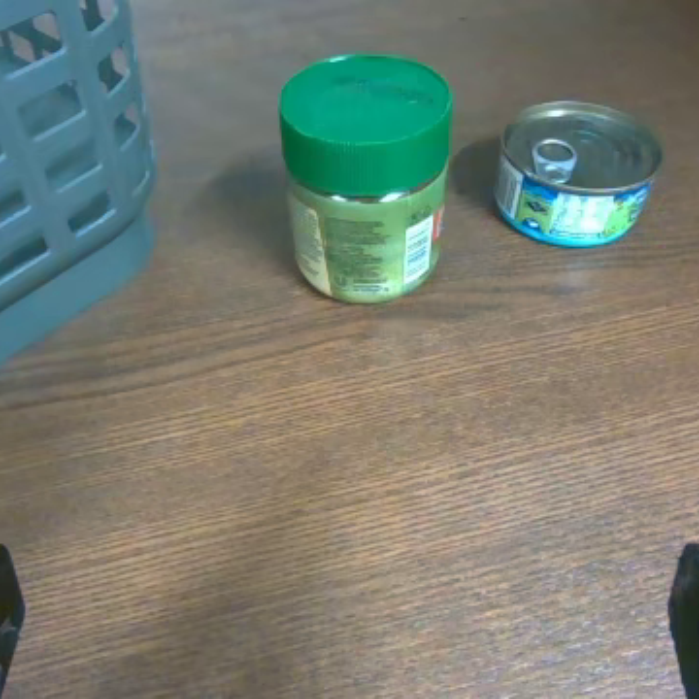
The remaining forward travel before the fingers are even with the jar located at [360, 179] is 16 centimeters.
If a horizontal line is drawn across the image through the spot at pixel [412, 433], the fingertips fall below it.
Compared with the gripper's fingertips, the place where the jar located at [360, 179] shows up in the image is higher.
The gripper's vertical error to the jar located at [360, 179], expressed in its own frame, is 3 centimeters up.
